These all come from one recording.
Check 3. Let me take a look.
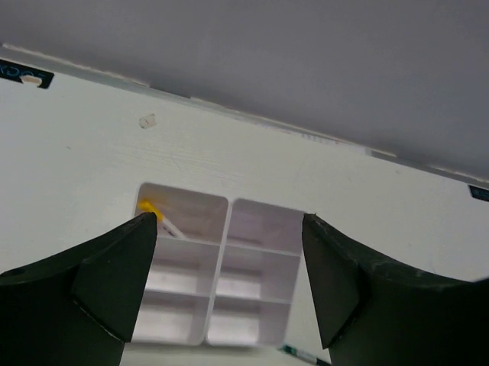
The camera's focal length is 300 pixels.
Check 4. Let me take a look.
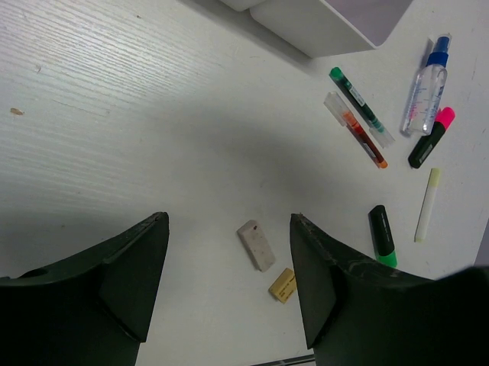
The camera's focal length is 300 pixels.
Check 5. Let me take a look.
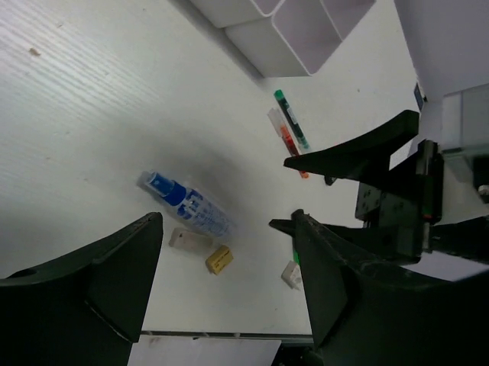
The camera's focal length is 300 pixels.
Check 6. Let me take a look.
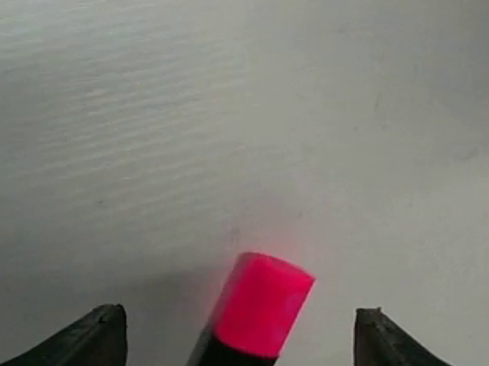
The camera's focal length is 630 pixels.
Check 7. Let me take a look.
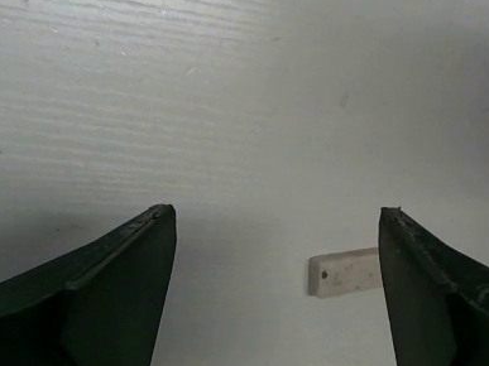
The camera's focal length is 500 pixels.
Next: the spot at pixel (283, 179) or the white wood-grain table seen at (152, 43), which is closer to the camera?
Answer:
the white wood-grain table seen at (152, 43)
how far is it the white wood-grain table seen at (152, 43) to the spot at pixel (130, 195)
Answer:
68 millimetres
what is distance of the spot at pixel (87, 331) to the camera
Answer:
92 millimetres
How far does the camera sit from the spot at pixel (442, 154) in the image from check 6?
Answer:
246 millimetres
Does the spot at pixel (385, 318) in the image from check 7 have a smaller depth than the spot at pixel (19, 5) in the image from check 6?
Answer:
no
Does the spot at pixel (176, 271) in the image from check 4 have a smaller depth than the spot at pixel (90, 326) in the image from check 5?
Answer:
no
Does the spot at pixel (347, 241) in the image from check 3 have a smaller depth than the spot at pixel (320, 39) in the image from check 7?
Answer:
yes
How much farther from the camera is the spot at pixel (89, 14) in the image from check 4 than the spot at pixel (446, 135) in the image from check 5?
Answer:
35 millimetres
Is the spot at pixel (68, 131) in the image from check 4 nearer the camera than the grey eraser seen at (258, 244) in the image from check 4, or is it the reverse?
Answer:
the spot at pixel (68, 131) in the image from check 4
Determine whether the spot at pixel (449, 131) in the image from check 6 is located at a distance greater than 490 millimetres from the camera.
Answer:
no
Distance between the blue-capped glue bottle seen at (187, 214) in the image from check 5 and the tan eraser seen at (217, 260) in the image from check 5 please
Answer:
94 millimetres
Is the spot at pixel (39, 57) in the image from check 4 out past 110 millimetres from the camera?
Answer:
yes
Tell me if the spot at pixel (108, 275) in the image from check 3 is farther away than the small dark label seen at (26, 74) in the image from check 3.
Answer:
no
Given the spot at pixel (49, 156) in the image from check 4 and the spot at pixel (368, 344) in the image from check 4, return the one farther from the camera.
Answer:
the spot at pixel (49, 156) in the image from check 4
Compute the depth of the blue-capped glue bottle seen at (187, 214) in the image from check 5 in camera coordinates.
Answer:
318 millimetres
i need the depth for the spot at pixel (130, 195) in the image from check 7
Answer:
227 millimetres
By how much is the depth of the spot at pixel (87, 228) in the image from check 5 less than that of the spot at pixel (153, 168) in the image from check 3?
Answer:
187 millimetres
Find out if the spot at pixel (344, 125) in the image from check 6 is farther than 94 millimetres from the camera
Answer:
yes
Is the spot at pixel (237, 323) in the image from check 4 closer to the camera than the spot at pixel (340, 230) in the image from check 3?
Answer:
yes
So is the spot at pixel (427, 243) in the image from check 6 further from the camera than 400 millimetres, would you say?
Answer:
no
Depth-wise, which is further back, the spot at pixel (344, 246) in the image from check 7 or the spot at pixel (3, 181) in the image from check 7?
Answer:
the spot at pixel (344, 246) in the image from check 7
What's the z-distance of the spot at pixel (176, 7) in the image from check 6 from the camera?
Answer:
189 millimetres
